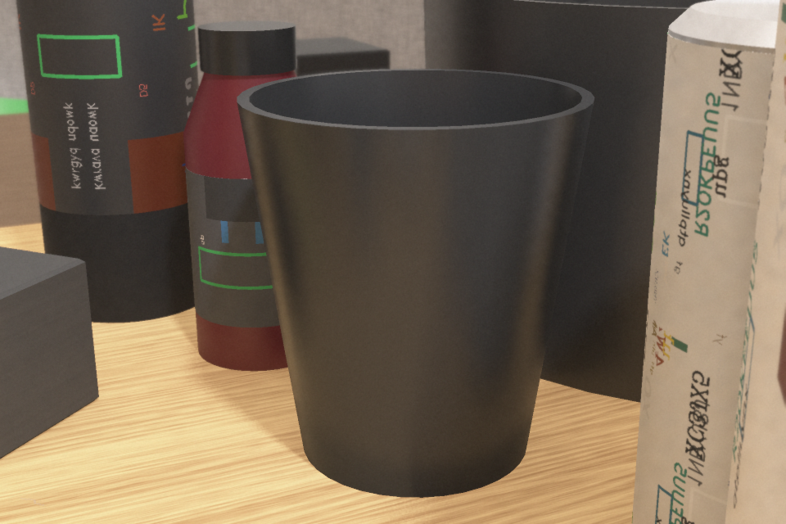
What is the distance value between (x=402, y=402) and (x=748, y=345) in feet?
0.312

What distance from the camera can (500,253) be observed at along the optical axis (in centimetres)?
24.6

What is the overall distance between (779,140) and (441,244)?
9.0 centimetres

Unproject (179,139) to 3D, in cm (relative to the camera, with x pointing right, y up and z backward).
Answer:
(-7.5, 4.3, -37.8)

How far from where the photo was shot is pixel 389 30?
3.976m

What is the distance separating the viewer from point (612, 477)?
0.918 ft

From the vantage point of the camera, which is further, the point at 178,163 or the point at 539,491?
the point at 178,163

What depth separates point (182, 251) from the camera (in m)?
0.389

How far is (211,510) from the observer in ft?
0.872

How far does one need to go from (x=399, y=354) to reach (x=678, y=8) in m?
0.118

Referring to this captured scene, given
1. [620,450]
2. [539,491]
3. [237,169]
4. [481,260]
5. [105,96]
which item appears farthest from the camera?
[105,96]

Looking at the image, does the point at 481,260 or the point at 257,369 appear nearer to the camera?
the point at 481,260

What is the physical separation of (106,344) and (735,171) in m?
0.240

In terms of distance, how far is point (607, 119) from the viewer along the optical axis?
0.299 meters

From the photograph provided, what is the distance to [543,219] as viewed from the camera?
250mm

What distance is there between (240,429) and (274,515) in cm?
4.8

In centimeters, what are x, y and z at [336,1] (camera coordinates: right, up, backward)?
(-20.9, 97.3, -402.7)

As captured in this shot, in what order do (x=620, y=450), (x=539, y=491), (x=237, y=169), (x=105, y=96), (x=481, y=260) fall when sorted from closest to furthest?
(x=481, y=260)
(x=539, y=491)
(x=620, y=450)
(x=237, y=169)
(x=105, y=96)

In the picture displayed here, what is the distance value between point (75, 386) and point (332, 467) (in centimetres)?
8.7

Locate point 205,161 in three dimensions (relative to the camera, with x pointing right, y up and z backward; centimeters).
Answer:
(-5.7, 3.0, -32.7)

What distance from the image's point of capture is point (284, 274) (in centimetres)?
26.2

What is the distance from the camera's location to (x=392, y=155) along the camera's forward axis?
23.1cm
